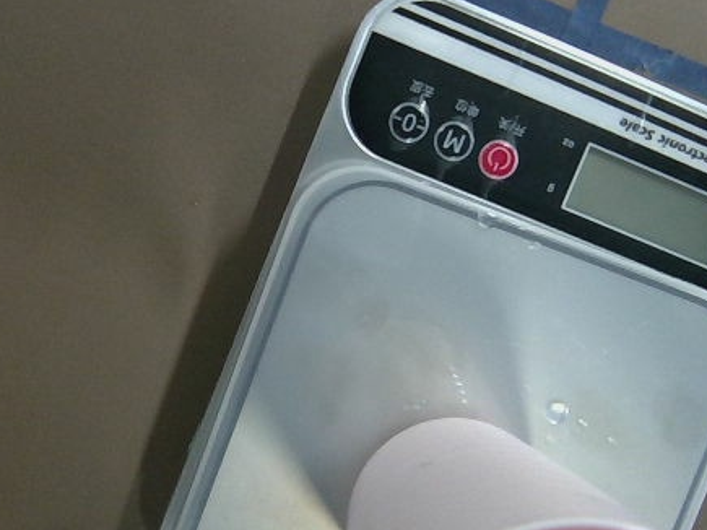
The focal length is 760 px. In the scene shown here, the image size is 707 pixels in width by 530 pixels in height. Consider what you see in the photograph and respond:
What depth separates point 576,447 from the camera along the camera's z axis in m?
0.231

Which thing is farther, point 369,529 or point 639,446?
point 639,446

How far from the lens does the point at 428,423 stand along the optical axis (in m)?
0.222

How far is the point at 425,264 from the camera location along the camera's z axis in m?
0.215

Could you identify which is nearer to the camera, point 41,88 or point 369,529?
point 369,529

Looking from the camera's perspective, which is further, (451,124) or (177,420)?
(177,420)

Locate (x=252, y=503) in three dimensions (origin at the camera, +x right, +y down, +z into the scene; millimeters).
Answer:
(-29, 68, 219)

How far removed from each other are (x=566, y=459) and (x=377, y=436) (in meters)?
0.057

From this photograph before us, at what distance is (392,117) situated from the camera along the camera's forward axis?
0.221 metres

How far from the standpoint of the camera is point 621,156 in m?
0.232

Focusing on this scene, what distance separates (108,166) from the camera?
232mm

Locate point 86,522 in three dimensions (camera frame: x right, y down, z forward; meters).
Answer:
(-0.087, 0.084, 0.248)

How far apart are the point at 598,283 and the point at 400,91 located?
0.080 m

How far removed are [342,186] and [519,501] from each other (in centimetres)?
9.2

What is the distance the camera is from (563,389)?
8.95 inches

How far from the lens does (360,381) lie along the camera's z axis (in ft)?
0.716

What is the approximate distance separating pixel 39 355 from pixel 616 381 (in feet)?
0.582

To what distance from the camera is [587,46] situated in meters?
0.246

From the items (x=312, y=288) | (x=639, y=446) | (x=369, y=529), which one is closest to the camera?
(x=369, y=529)

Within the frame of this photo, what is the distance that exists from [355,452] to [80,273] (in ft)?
0.333

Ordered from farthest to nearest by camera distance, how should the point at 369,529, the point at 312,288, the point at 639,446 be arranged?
1. the point at 639,446
2. the point at 312,288
3. the point at 369,529

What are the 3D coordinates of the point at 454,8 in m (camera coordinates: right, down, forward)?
(0.029, -0.075, 0.219)

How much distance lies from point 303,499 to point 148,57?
140mm
